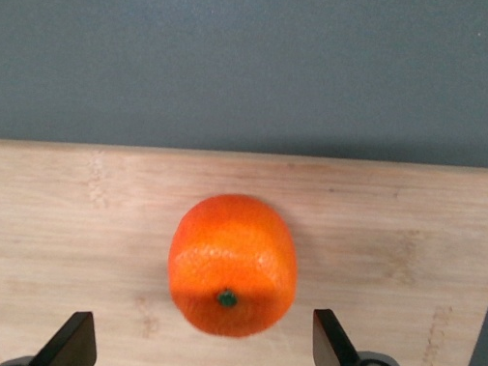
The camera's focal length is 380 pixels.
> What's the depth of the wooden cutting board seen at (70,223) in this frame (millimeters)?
229
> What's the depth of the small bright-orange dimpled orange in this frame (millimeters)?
168
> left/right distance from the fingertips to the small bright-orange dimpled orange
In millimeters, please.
right: 11
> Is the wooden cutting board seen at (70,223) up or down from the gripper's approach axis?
up
